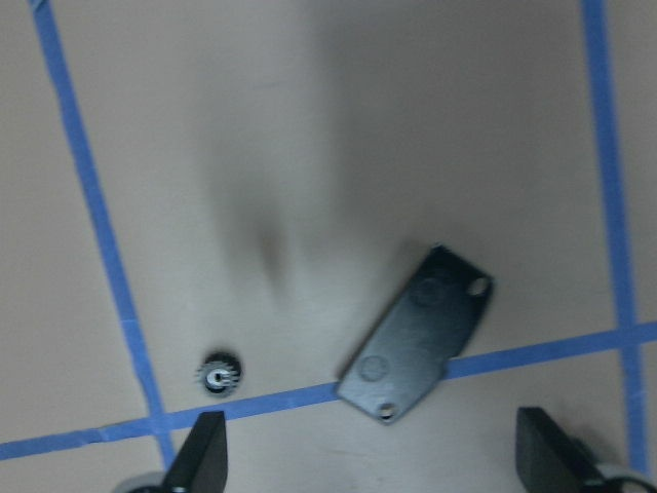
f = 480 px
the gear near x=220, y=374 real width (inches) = 0.8
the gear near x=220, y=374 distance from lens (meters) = 0.249
